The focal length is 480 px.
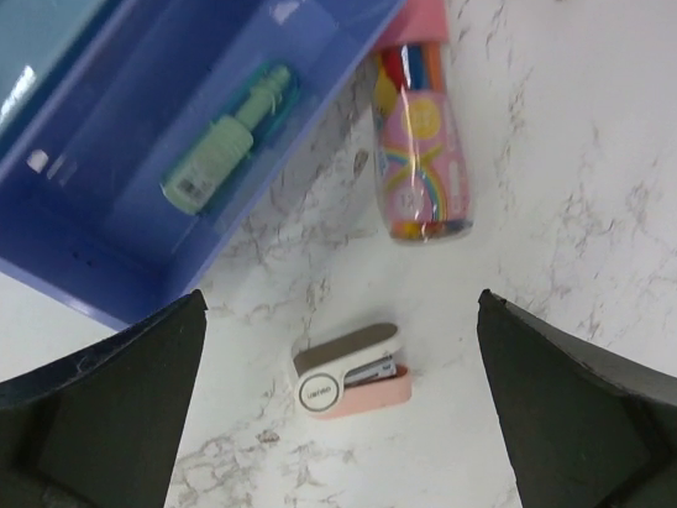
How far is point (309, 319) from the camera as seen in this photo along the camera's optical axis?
0.884ft

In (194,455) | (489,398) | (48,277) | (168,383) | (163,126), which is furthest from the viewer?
(489,398)

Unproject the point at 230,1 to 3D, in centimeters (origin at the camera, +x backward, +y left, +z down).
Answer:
(-23.0, 5.2, -12.2)

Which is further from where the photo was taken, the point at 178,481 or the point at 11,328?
the point at 178,481

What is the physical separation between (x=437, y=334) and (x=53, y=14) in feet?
0.841

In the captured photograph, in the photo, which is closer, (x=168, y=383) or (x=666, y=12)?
(x=168, y=383)

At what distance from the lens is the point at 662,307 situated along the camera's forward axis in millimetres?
323

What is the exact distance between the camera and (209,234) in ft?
0.709

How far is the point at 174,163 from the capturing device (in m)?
0.237

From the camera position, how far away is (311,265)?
0.868ft

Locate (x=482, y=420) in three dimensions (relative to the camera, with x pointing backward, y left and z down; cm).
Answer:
(-30.6, -9.1, 10.6)

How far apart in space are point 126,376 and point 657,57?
34.1cm

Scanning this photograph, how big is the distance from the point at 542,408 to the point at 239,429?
20.6cm

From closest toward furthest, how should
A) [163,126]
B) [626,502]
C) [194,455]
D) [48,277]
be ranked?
[626,502], [48,277], [163,126], [194,455]

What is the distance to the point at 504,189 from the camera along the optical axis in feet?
0.927

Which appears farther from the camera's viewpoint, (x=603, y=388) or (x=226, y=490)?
(x=226, y=490)

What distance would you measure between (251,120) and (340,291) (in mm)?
103

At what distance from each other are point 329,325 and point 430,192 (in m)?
0.097

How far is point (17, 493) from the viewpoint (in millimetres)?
68

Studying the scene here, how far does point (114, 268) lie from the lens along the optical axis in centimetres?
22.3

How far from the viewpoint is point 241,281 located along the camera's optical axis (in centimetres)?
25.8

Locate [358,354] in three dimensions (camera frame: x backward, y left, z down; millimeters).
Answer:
(-250, -11, 51)
